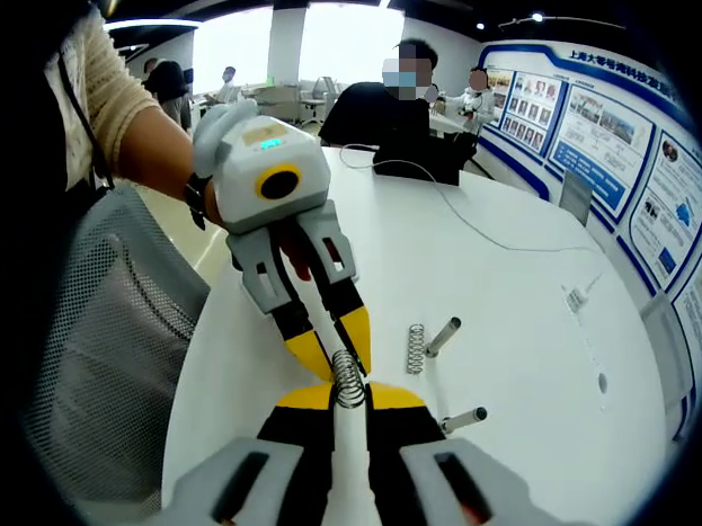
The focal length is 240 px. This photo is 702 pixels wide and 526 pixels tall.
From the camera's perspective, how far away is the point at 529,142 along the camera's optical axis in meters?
2.059

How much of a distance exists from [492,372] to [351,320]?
18.5 centimetres

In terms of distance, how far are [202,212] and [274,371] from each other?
16.7 cm

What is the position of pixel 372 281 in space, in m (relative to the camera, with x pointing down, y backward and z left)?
(0.022, -0.287, -0.026)

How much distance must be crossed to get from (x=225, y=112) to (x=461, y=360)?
298 millimetres

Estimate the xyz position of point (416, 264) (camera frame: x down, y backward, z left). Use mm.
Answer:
(1, -319, -90)

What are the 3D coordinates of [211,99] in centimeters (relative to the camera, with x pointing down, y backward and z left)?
(-265.3, -264.9, 223.3)

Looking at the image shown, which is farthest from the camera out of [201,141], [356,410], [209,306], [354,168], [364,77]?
[364,77]

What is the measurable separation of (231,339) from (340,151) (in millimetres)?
578

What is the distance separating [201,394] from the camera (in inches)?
6.31

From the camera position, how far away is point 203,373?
0.176 m

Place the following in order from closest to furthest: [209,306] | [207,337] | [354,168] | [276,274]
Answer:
1. [276,274]
2. [207,337]
3. [209,306]
4. [354,168]

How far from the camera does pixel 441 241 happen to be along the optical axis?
0.366 meters

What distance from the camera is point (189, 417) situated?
142 millimetres

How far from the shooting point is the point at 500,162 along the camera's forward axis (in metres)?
2.715

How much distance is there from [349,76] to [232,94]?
198.2 cm

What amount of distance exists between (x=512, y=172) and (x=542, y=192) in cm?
66.3

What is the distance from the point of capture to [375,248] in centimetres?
33.2

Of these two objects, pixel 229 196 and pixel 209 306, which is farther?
pixel 209 306

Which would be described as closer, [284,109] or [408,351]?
[408,351]

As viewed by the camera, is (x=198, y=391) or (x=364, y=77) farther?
(x=364, y=77)

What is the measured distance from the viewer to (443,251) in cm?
34.7

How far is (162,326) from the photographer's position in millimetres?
217
